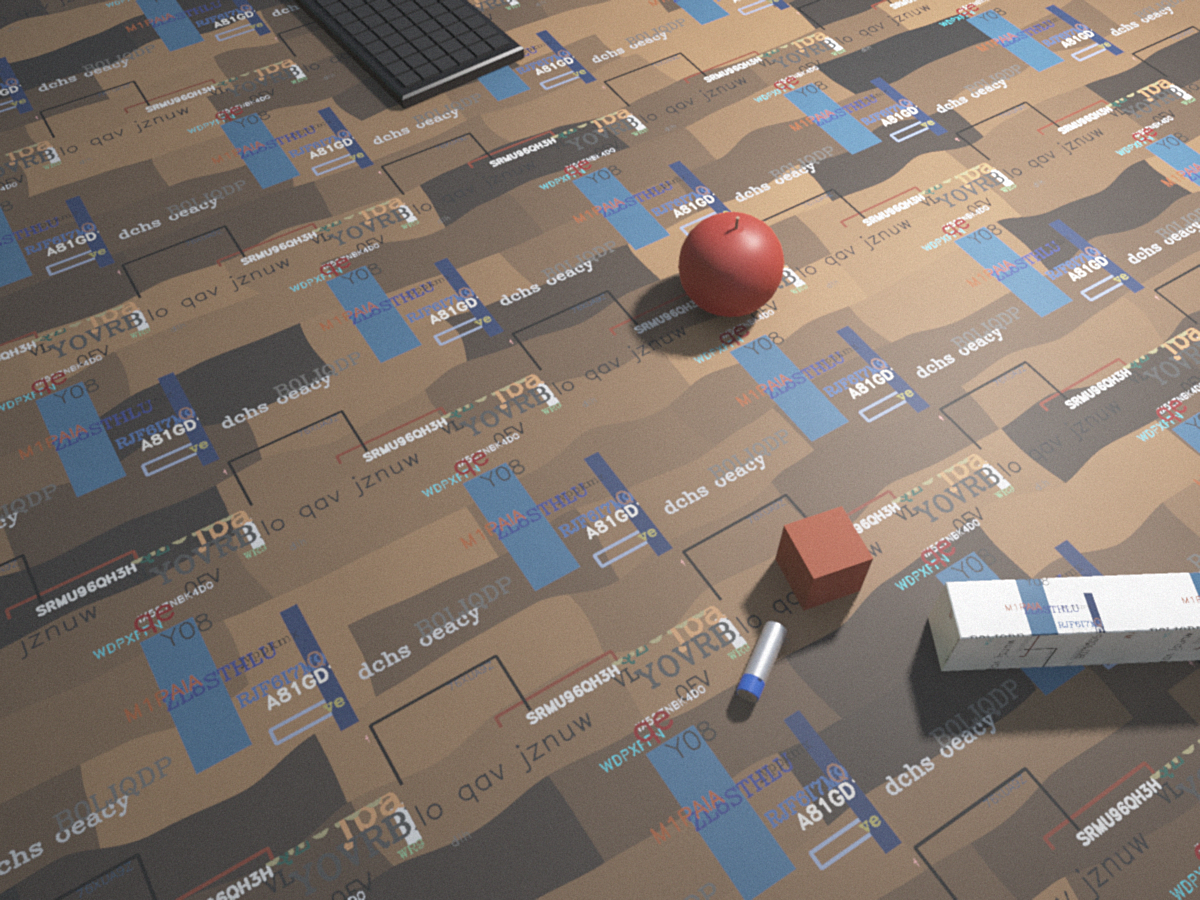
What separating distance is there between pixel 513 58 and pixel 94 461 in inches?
20.82

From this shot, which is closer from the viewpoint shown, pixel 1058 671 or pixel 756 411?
pixel 1058 671

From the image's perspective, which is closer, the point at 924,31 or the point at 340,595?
the point at 340,595

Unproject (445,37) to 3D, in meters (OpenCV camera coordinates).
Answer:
(-0.143, -0.382, 1.039)

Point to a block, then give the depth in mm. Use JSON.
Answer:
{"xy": [823, 558], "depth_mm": 686}

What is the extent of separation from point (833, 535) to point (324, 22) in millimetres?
709

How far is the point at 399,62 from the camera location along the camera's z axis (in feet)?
3.334

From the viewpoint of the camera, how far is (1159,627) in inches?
25.82

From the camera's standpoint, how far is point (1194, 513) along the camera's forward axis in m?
0.757

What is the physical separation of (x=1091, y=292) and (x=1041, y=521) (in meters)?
0.230

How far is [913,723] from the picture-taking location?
66.7 cm

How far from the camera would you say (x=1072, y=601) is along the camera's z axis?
66.5 cm

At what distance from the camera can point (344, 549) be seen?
73.3 centimetres

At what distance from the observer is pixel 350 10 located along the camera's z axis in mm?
1067

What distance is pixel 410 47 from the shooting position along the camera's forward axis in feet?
3.378

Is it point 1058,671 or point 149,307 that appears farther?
point 149,307

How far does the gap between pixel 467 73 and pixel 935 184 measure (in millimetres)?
426

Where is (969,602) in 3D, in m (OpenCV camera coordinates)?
(0.219, 0.090, 0.664)
